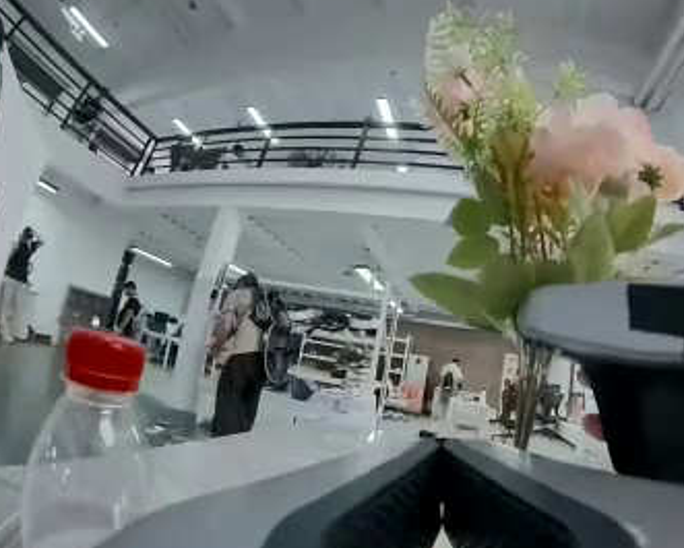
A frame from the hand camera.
Please estimate how far point (358,98) lies from point (298,110). Report lengths in feet. Answer in a sentence. From point (358,98) to point (298,110) it is 4.3 feet.
Please estimate how far point (277,52) lies from point (366,123). Report lengths in feet. Answer in a sentence. From point (277,52) to point (366,123) it is 8.4 feet.
Please estimate how far point (333,149) lies from point (649,98). Report lengths in feet. Answer in a sentence. From point (333,149) to point (649,98) it is 13.9 feet.
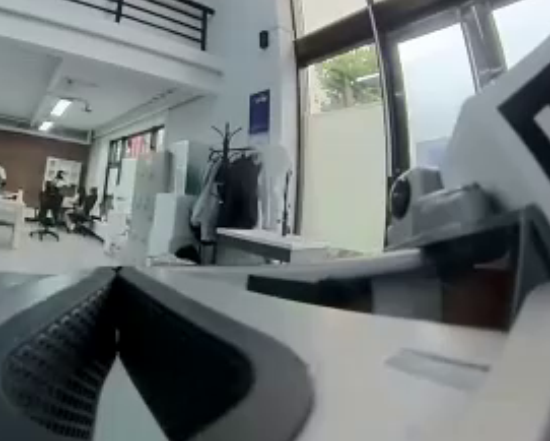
Please estimate how far point (299,11) lies from point (141,57). Report lengths in feet. Answer in a sentence. From point (299,11) to point (141,57) it is 6.4 feet.
Please estimate how far point (193,27) lies from point (118,64). Report lengths in feet. Answer in a sentence. From point (193,27) to point (118,64) it is 4.6 feet.
Please estimate how far point (313,118) lies from point (226,27). Report lengths in feet. Answer in a sentence. From point (313,118) to point (226,27) it is 5.7 feet.
